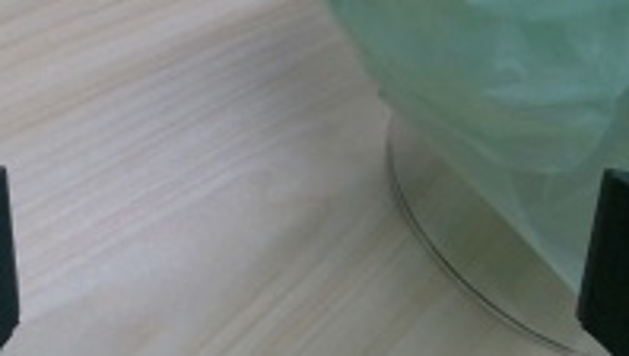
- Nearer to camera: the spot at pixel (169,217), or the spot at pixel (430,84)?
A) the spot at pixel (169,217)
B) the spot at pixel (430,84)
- B) the spot at pixel (430,84)
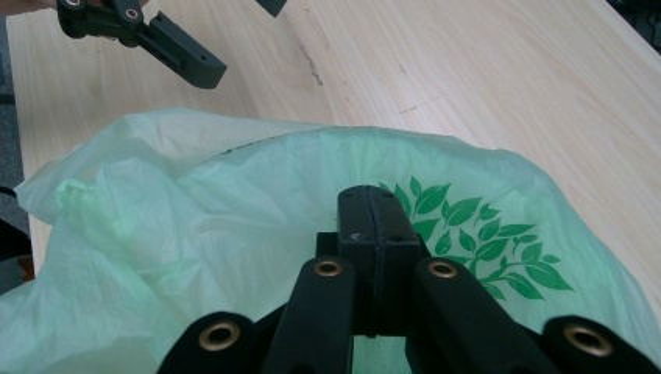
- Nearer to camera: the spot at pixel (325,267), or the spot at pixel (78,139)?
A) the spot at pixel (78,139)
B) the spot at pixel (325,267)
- B) the spot at pixel (325,267)
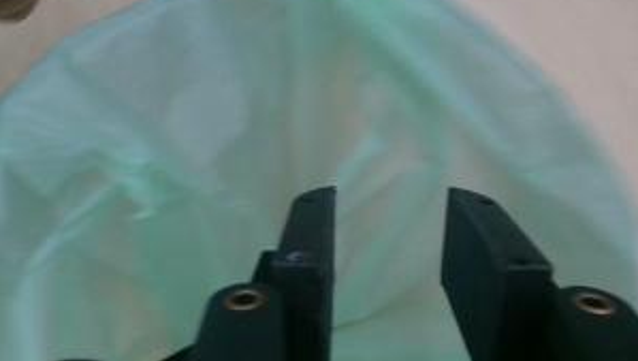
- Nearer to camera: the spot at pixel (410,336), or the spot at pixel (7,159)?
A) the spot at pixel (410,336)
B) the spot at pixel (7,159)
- B) the spot at pixel (7,159)
